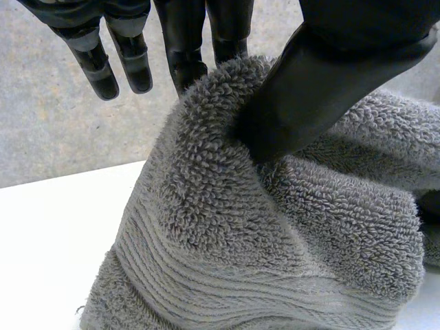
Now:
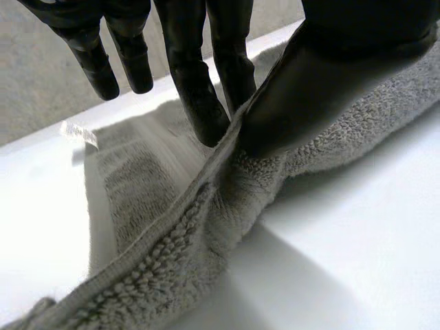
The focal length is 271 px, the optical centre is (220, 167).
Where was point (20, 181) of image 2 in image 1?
[11, 233]
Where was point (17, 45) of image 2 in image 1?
[60, 105]
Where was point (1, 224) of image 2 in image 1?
out of view
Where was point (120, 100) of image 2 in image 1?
[134, 167]
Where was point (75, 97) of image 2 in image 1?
[95, 156]
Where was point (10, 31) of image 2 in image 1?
[59, 94]
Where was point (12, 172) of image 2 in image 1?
[9, 220]
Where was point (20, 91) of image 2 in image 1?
[48, 142]
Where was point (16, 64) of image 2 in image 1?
[53, 119]
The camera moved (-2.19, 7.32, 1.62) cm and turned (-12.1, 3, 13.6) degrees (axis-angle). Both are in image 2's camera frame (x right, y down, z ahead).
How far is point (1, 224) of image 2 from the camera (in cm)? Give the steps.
In image 1: out of view, so can't triangulate
Estimated depth ≈ 33.6 cm
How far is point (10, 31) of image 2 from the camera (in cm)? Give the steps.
In image 1: (59, 94)
Lens distortion: small
With the camera's turn undone = (59, 94) rotated by (12.1, -3, -13.6) degrees = (6, 72)
Parallax in y = 72 - 31 = 41 px
Pixels from centre = 72 - 167 = -95 px
Depth = (focal length · move down - pixels from centre · move ahead) / parallax = (271 · 7.32 - (-95) · 1.62) / 41 = (1983.72 - (-153.9)) / 41 = 2137.62 / 41 = 52.1 cm
